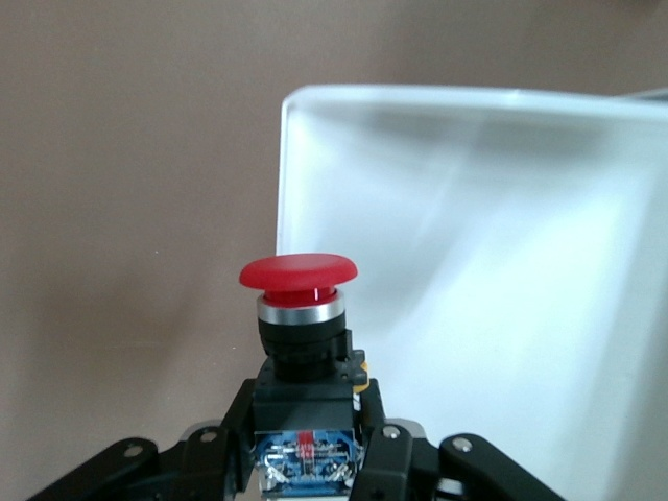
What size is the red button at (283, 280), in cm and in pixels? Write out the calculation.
Actual span ≈ 3.7 cm
Edge pixels: (239, 280), (349, 280)
Apparent span = 349 - 239 = 110 px
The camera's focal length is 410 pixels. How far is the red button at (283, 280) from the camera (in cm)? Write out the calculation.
Depth = focal length * actual span / apparent span = 410 * 3.7 / 110 = 13.8 cm
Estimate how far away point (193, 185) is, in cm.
32.5
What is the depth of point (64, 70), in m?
0.295
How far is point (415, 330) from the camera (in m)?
0.223
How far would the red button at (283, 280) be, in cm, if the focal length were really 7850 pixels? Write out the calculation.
Depth = focal length * actual span / apparent span = 7850 * 3.7 / 110 = 264.0 cm
